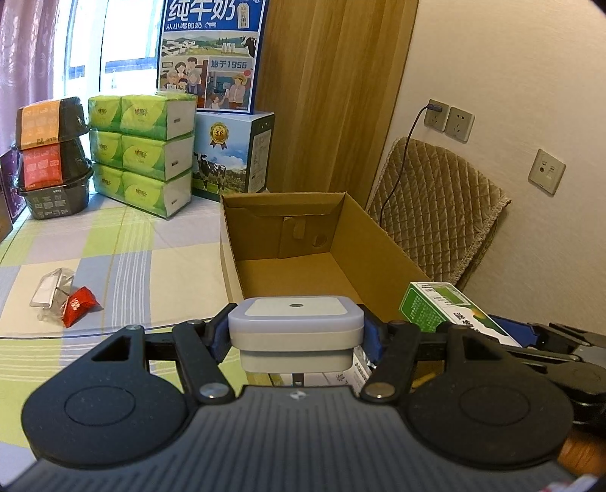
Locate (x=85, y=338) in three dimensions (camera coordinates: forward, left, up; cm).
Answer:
(29.0, 29.0, -13.3)

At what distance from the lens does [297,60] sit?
0.631 meters

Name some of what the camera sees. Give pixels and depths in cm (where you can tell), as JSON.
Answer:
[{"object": "checked bench", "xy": [125, 265], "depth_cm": 41.8}, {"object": "white plug adapter", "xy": [295, 326], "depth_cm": 11.1}, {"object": "open cardboard box", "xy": [379, 242], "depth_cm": 39.7}, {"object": "red sachet", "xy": [78, 305], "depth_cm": 30.7}, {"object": "clear packet", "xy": [51, 291]}]

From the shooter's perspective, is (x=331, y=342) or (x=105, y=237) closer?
(x=331, y=342)

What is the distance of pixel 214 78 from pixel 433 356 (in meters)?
0.609

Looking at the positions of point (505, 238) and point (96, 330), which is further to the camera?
point (505, 238)

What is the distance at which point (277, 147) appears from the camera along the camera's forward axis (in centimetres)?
76.2

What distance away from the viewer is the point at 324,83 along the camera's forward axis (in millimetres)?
705

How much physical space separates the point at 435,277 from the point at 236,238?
0.565m

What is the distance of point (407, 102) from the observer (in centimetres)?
81.1

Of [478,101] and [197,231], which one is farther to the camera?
[478,101]

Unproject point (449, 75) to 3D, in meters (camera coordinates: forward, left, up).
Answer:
(0.643, -0.446, 0.488)

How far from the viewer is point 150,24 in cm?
110.0

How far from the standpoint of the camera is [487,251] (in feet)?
2.137

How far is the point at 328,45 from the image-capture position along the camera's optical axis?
638mm

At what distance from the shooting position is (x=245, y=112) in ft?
1.826

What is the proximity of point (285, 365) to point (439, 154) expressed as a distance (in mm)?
773

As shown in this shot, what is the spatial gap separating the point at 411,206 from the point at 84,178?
861 millimetres
